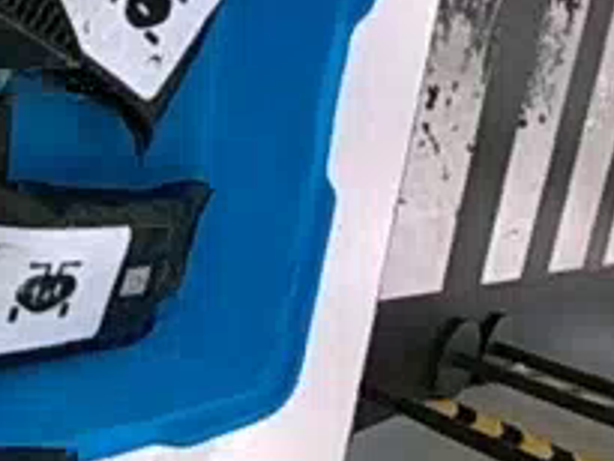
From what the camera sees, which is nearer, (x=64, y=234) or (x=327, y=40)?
(x=64, y=234)

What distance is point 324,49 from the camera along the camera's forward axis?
308 mm

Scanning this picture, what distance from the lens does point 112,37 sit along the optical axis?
25.9 cm

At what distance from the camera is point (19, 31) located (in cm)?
14.3

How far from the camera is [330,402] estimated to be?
0.497m

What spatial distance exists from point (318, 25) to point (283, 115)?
45 millimetres

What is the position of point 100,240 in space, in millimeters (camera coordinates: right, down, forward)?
(-84, 4, 266)

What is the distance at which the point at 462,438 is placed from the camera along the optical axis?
1.577 metres

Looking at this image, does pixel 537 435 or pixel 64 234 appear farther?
pixel 537 435

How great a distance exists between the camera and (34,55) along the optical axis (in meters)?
0.155

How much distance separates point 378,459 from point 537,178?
133.7cm

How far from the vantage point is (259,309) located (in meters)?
0.331

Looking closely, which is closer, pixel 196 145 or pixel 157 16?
pixel 157 16

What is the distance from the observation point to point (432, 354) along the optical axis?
93.18 inches

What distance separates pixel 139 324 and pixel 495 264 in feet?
7.962

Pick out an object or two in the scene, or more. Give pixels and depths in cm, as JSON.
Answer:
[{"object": "white label", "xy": [43, 294], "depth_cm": 25.7}]

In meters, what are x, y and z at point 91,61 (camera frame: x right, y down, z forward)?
(-0.084, -0.066, 0.257)

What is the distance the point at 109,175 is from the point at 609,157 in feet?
11.490
